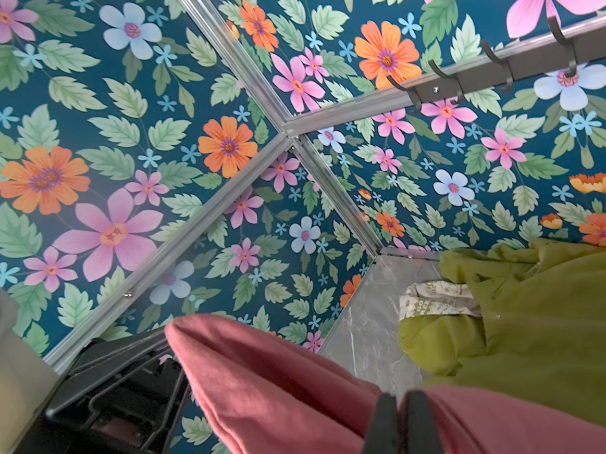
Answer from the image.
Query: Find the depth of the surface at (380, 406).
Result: The depth is 9 centimeters.
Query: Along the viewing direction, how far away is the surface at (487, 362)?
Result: 49 centimeters from the camera.
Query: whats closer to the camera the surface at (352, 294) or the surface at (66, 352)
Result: That's the surface at (66, 352).
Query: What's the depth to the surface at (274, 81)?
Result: I'd estimate 78 centimeters.
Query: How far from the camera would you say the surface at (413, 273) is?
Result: Looks like 82 centimeters.
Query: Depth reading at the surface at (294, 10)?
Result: 59 centimeters or so.
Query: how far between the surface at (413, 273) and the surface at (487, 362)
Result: About 34 centimeters apart.
